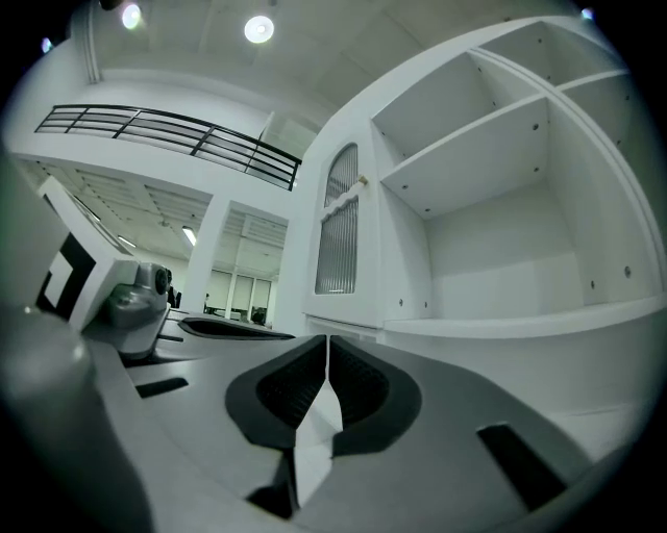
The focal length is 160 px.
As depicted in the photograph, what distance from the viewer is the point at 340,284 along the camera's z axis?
0.368m

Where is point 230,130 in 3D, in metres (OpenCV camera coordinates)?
(-1.599, -2.119, 1.834)

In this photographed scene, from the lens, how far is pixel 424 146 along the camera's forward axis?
477 millimetres

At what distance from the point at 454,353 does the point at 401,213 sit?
38.4 centimetres

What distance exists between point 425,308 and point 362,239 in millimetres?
244

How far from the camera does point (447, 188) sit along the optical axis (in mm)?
314

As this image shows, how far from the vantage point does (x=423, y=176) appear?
0.298 metres

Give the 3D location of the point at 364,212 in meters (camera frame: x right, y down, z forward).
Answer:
(0.076, -0.111, 0.340)

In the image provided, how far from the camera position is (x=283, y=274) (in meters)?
1.665

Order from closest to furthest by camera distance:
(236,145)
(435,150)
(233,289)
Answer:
(435,150)
(236,145)
(233,289)

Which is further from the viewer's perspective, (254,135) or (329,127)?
(254,135)

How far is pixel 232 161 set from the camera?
74.26 inches

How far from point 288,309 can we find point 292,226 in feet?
3.216

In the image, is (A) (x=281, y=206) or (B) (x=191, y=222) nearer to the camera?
(A) (x=281, y=206)

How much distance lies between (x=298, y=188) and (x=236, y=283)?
5011mm

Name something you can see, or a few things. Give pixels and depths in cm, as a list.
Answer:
- door [339,234]: 42.0 cm

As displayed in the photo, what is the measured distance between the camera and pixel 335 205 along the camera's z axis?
0.456 metres

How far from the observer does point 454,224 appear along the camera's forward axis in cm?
37.6
